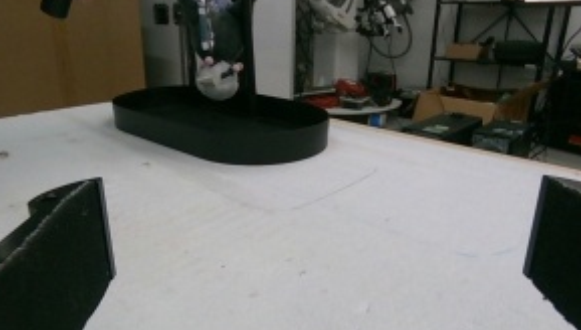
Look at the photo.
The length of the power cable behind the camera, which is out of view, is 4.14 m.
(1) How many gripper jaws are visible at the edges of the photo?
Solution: There are two gripper jaws visible.
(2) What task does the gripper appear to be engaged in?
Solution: Possibly approaching a hanging item
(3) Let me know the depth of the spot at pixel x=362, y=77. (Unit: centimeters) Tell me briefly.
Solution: Somewhere near 352.6 cm.
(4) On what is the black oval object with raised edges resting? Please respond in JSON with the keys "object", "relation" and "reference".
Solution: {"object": "black oval object with raised edges", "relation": "on", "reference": "white tabletop"}
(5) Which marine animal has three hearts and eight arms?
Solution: The octopus
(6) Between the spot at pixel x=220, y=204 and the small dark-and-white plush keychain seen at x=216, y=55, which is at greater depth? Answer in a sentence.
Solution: It's the small dark-and-white plush keychain seen at x=216, y=55.
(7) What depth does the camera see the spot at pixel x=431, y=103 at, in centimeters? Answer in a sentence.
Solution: I'd estimate 263.5 cm.
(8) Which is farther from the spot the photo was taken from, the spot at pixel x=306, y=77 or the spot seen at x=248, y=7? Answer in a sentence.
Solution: I think the spot at pixel x=306, y=77.
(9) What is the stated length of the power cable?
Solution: 4.14 m
